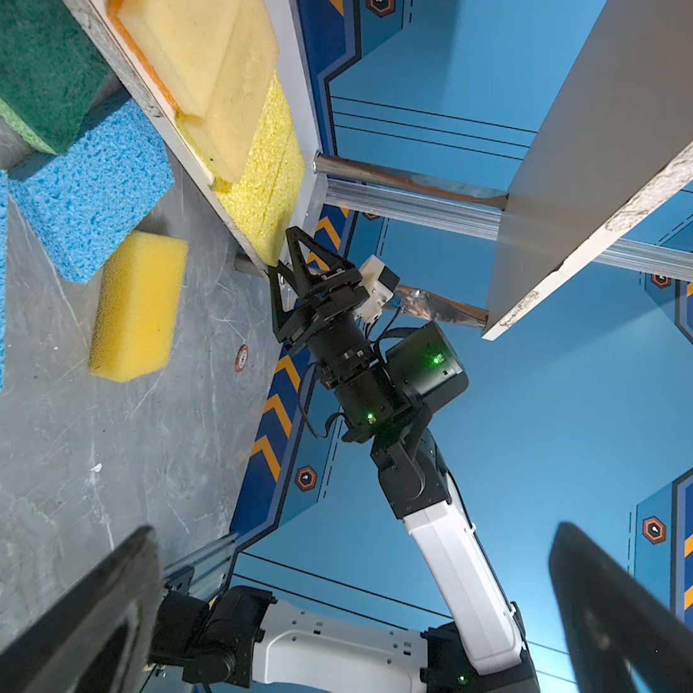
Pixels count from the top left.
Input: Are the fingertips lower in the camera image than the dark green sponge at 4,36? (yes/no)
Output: Yes.
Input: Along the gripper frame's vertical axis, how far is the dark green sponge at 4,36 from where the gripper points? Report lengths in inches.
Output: Up: 4.1 inches.
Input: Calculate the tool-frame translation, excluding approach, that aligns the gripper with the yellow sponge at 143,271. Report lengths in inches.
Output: Left: 6.5 inches / down: 1.5 inches.
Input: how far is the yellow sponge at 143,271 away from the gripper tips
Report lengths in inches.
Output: 11.9 inches.
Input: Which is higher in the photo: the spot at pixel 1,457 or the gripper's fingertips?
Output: The spot at pixel 1,457.
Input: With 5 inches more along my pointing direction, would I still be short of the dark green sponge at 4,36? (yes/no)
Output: Yes.
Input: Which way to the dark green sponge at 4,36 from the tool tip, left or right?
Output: Left.
